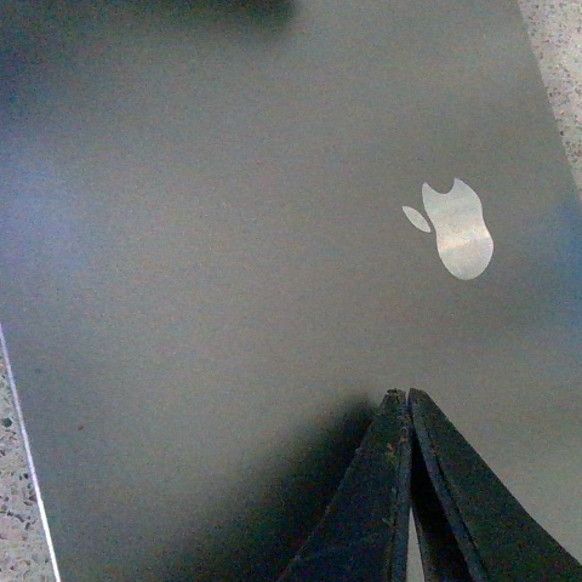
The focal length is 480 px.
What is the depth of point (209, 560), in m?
0.081
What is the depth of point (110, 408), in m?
0.077
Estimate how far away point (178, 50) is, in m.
0.095
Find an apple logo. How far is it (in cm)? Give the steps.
Pixel: (467, 221)
Endpoints: (424, 183), (488, 265)
Span in the image = sqrt((488 - 424)^2 + (265 - 183)^2) = 104 px
Physical span ≈ 2.9 cm
Depth = focal length * physical span / span in the image = 480 * 2.9 / 104 = 13.4 cm
